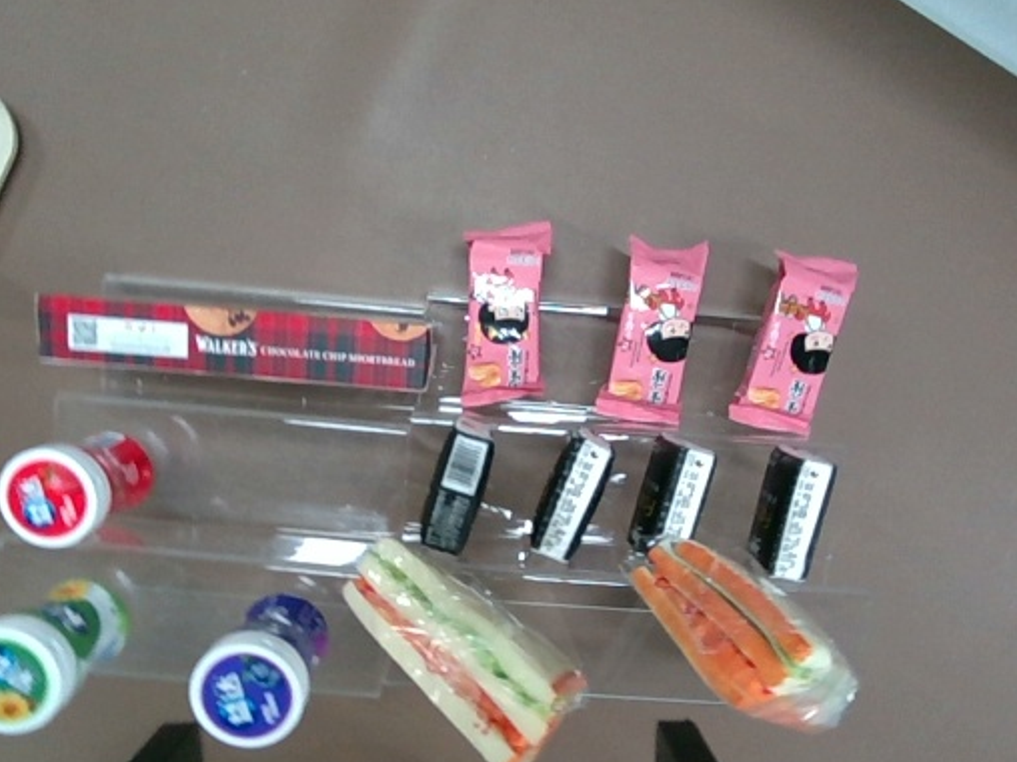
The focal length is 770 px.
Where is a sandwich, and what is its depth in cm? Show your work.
Position in the image: (491, 675)
Opposite edges: (418, 686), (499, 606)
Span in the image = √((499 − 418)² + (686 − 606)²) = 114 px
Real span ≈ 5.8 cm
Distance = focal length × real span ÷ span in the image = 770 × 5.8 ÷ 114 = 39.2 cm
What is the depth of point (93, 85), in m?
0.547
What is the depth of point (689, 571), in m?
0.417
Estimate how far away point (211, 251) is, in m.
0.565
